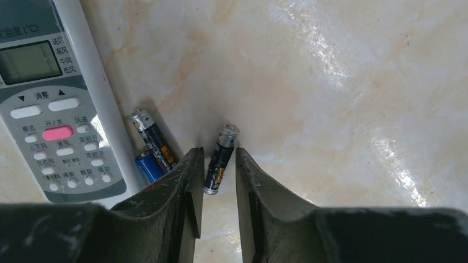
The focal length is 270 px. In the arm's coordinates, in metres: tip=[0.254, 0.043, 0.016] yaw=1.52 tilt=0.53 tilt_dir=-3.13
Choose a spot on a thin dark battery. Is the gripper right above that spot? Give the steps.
Thin dark battery: pixel (224, 148)
Where the gripper would land: (217, 153)
Offset right in the image ≈ 0.004 m
Offset up in the image ≈ 0.004 m
Image right, in the arm's axes = (cos(yaw), sin(yaw)) = (cos(1.52), sin(1.52)) = (0.051, 0.999)
Image up, in the arm's axes = (-sin(yaw), cos(yaw)) = (-0.999, 0.051)
Move = offset right × image right + offset up × image up = 0.004 × (0.051, 0.999) + 0.004 × (-0.999, 0.051) = (-0.004, 0.004) m
Goal = tip + move = (0.254, 0.043) + (-0.004, 0.004) = (0.250, 0.047) m
Length of the move = √((-0.004)² + 0.004²) = 0.006 m
Lined up (within 0.02 m)? 0.006 < 0.02, so yes
